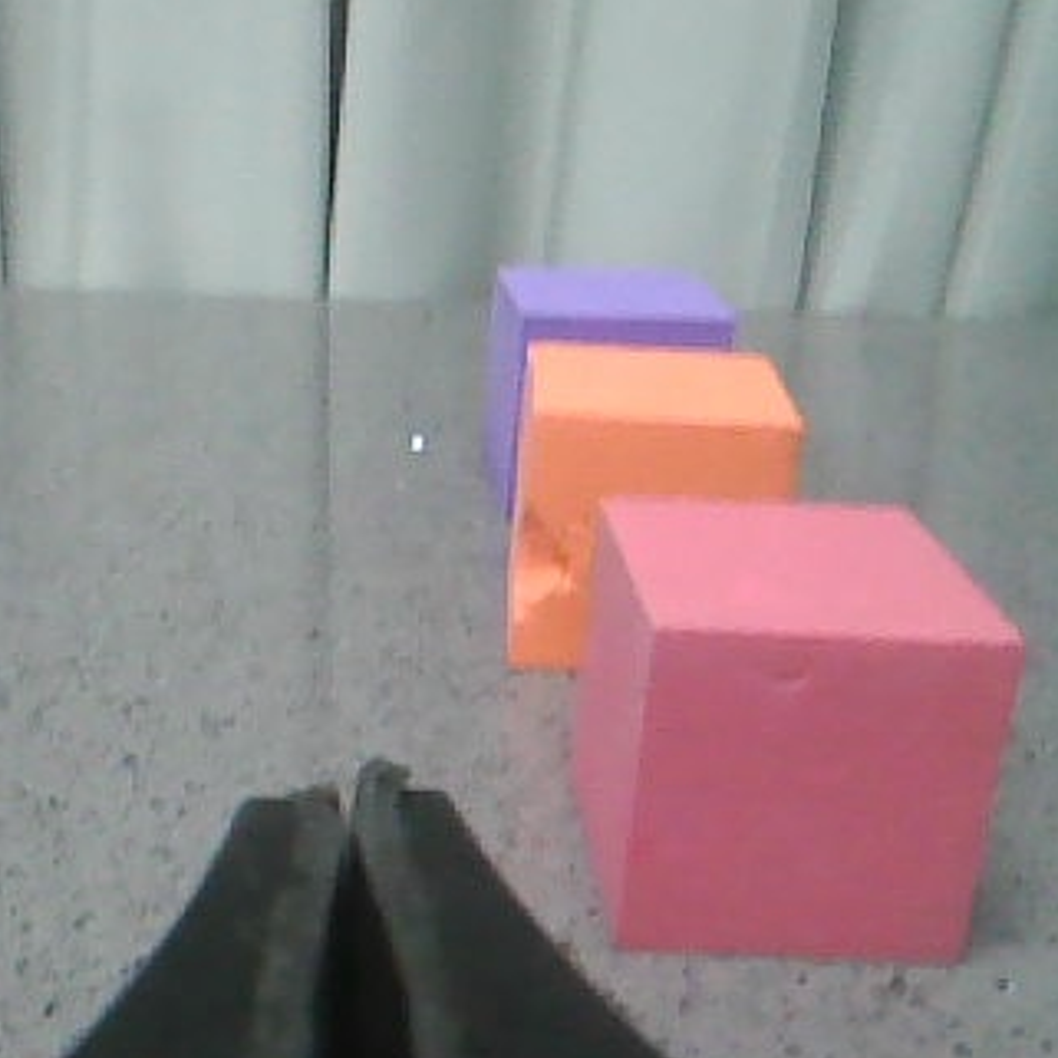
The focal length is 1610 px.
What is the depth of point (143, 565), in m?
0.422
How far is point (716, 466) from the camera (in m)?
0.347
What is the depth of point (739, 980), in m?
0.267
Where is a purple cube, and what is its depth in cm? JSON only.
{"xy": [542, 301], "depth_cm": 45.9}
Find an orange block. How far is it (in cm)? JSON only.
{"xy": [621, 420], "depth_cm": 34.7}
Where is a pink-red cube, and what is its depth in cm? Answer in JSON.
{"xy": [805, 674], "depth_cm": 25.4}
